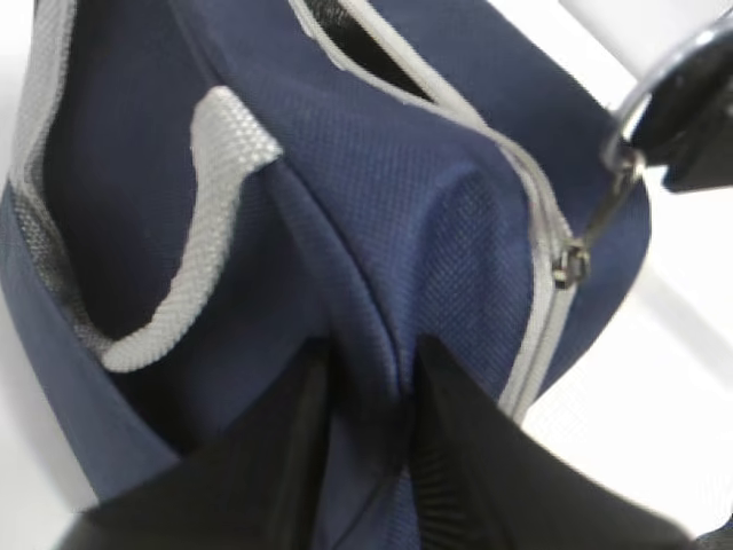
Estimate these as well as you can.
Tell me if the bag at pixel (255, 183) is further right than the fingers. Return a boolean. False
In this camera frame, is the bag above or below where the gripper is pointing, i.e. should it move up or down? up
